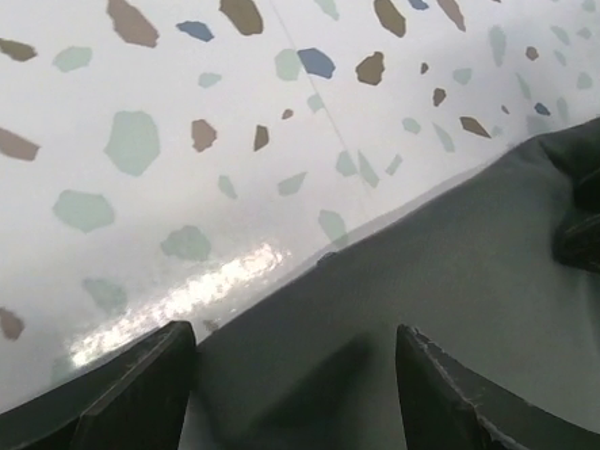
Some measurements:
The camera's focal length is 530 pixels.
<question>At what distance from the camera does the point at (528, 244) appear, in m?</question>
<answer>0.213 meters.</answer>
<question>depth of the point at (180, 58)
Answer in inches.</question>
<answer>7.0 inches.</answer>
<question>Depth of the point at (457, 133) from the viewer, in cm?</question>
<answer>23.0 centimeters.</answer>
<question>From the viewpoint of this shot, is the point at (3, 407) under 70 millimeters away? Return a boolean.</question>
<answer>False</answer>
